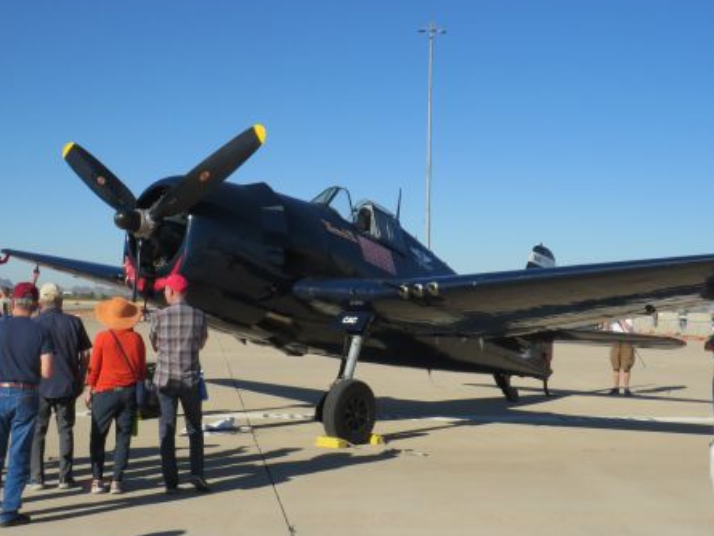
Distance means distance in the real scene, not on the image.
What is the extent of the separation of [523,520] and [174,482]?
2.82m

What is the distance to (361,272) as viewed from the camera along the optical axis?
35.0 ft

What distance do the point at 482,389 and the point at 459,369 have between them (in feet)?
15.7

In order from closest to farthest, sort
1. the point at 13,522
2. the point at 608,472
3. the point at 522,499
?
the point at 13,522 → the point at 522,499 → the point at 608,472

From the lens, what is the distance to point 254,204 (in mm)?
9476

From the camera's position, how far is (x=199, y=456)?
6829mm

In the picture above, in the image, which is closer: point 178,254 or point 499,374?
point 178,254

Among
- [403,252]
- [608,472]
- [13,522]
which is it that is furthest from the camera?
[403,252]

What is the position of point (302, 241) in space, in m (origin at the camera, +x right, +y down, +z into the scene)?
(-0.67, -0.33, 9.89)

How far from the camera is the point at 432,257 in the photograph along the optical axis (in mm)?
12796

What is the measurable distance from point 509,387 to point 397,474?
7255 millimetres

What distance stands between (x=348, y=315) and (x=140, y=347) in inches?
131

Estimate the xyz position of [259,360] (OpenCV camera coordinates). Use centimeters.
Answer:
(-286, 269, 2349)

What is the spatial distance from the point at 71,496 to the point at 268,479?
5.58ft

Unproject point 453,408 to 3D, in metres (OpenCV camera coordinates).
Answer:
(1.60, 2.33, 13.42)

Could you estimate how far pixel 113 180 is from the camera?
893 cm

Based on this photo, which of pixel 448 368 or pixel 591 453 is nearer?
pixel 591 453

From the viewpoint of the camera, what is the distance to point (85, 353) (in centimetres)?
742

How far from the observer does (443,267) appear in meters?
13.1

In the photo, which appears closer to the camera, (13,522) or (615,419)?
(13,522)

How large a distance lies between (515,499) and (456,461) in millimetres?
1810

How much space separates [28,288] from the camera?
6.09 m

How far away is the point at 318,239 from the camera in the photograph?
10083mm
